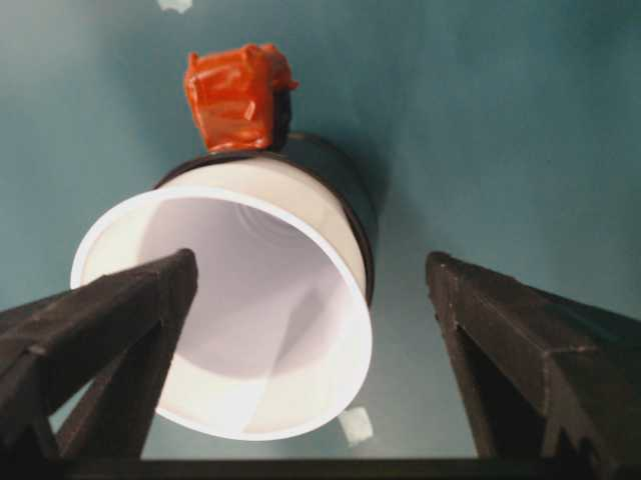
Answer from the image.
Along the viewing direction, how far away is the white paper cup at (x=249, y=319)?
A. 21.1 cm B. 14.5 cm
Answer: A. 21.1 cm
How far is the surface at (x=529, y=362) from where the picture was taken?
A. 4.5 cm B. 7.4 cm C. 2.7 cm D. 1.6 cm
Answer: B. 7.4 cm
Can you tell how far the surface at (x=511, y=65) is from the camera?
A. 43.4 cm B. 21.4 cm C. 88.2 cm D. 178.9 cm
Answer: B. 21.4 cm
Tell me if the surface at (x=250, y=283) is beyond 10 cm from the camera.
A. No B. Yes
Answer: B. Yes
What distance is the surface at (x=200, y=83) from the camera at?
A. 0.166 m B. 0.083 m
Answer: A. 0.166 m
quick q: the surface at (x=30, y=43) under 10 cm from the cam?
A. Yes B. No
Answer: B. No
